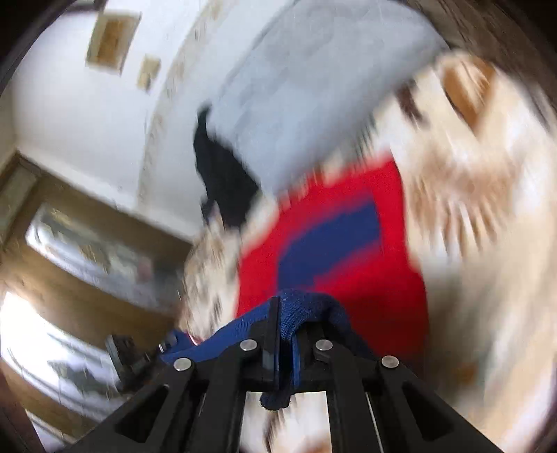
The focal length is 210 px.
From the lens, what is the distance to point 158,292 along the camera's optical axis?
4.252ft

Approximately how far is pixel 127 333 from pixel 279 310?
4.718 ft

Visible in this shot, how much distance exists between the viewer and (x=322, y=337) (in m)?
0.084

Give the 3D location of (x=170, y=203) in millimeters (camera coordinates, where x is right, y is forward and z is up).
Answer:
(-803, 1357, 298)

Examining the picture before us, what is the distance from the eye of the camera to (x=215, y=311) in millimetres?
620

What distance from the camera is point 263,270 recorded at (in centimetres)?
46.7

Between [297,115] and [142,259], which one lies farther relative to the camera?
[142,259]

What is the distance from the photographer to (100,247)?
3.534 ft

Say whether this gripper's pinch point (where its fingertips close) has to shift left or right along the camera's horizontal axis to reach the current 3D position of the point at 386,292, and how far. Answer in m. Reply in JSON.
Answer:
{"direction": "right", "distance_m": 0.119}

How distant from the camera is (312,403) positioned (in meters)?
0.229

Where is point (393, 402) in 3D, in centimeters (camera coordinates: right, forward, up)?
(3.3, 4.5, -4.7)

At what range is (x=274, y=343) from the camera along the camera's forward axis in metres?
0.081

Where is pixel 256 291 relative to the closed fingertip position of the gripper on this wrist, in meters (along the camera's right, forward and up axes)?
(-0.059, 0.326, -0.064)

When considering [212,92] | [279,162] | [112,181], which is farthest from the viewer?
[112,181]

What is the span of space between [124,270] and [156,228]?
0.406 metres

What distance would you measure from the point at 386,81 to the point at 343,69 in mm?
88

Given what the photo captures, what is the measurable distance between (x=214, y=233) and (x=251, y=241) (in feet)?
1.118

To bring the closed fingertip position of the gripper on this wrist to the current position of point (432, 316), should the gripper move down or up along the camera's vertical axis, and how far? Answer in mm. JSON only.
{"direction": "down", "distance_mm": 35}

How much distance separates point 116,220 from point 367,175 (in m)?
1.612

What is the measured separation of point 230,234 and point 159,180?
2.594ft

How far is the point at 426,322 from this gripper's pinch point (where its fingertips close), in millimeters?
155

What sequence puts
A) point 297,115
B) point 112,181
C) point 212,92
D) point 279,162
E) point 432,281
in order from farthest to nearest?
point 112,181 > point 212,92 > point 279,162 > point 297,115 > point 432,281

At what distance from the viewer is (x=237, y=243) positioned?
2.280 feet

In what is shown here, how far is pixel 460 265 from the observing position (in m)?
0.162

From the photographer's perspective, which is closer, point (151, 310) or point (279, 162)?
point (279, 162)

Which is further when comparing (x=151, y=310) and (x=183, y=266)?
(x=183, y=266)

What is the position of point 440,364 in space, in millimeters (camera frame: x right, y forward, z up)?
(149, 137, -112)
